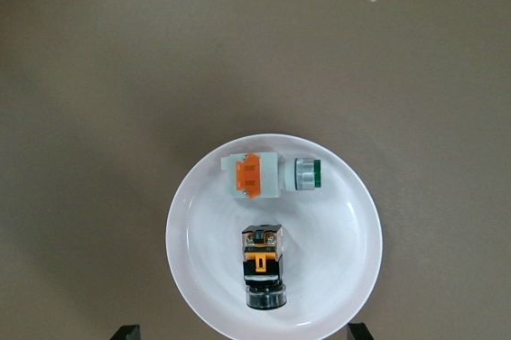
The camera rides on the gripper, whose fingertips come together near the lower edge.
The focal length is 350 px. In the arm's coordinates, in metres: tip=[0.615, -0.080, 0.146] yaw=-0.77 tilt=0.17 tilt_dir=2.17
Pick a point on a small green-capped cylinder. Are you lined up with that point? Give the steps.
Small green-capped cylinder: pixel (307, 175)
Going straight down, the gripper lands at: (276, 265)
Gap right in the picture ≈ 0.024 m
Gap up in the picture ≈ 0.071 m
Picture right, in the arm's axes = (cos(yaw), sin(yaw)) = (cos(-0.77), sin(-0.77)) = (0.718, -0.696)
Picture up, in the arm's axes = (-sin(yaw), cos(yaw)) = (0.696, 0.718)
Move = gap right × picture right + gap up × picture up = 0.024 × (0.718, -0.696) + 0.071 × (0.696, 0.718) = (0.067, 0.034) m
Target = tip + move = (0.615, -0.080) + (0.067, 0.034) = (0.682, -0.046) m
Distance to move = √(0.067² + 0.034²) = 0.075 m
Lined up (within 0.02 m)? 0.075 ≥ 0.02, so no
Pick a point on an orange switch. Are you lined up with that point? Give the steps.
Orange switch: pixel (264, 266)
Going straight down, the gripper lands at: (276, 265)
Gap right in the picture ≈ -0.010 m
Gap up in the picture ≈ -0.001 m
Picture right, in the arm's axes = (cos(yaw), sin(yaw)) = (cos(-0.77), sin(-0.77)) = (0.718, -0.696)
Picture up, in the arm's axes = (-sin(yaw), cos(yaw)) = (0.696, 0.718)
Move = gap right × picture right + gap up × picture up = -0.010 × (0.718, -0.696) + (-0.001) × (0.696, 0.718) = (-0.008, 0.006) m
Target = tip + move = (0.615, -0.080) + (-0.008, 0.006) = (0.607, -0.074) m
Distance to move = √((-0.008)² + 0.006²) = 0.010 m
Lined up (within 0.02 m)? 0.010 < 0.02, so yes
